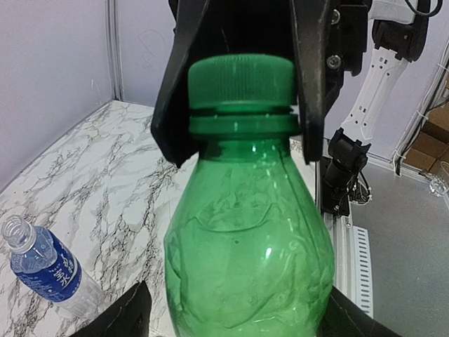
approach-axis distance from the gripper tips to the blue-label bottle seen at <43, 265>: 5.0 centimeters
the blue-label bottle seen at <43, 265> side-to-side offset from the jaws: 17.4 centimeters to the left
tool-frame planar TCP move to the cap seen at <242, 81>: 0.2 centimeters to the right, 8.5 centimeters up
